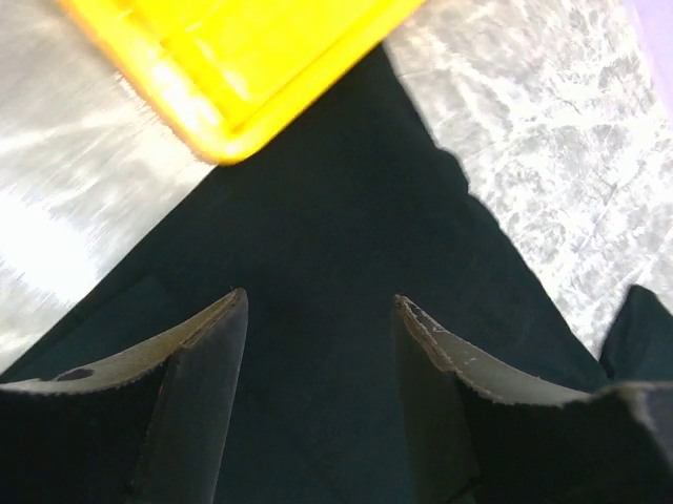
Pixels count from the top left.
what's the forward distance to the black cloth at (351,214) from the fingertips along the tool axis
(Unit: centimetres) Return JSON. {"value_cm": 12.9}
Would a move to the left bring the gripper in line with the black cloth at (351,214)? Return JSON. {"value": false}
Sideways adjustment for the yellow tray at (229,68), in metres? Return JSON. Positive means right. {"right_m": -0.061}
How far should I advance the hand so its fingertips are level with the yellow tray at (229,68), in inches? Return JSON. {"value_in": 6.6}
